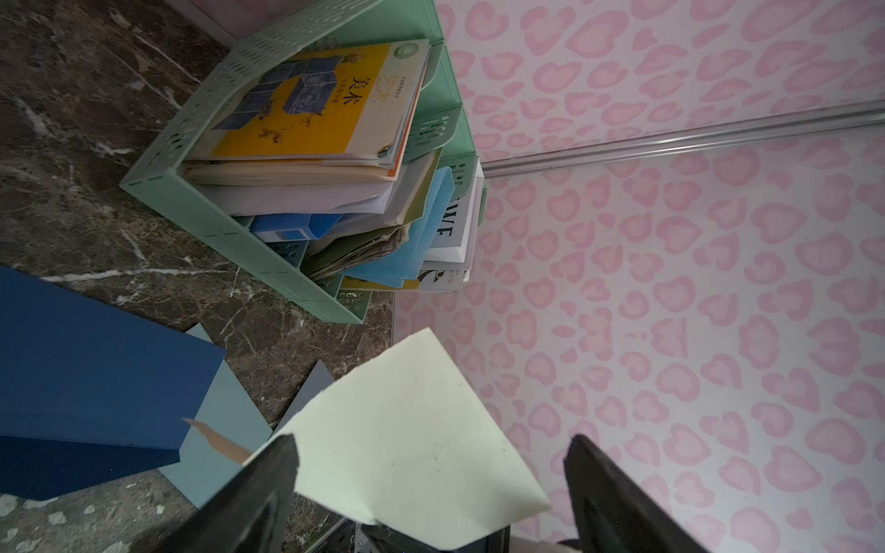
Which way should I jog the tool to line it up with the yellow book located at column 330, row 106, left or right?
left
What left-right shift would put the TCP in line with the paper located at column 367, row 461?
left by 3.0 centimeters
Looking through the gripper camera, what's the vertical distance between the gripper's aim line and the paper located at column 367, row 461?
down by 4.7 centimeters
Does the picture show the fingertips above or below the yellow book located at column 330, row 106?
below
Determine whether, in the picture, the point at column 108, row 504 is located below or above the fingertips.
below
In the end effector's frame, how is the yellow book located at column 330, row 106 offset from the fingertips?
left by 10.9 centimeters / up by 9.0 centimeters / forward by 31.0 centimeters
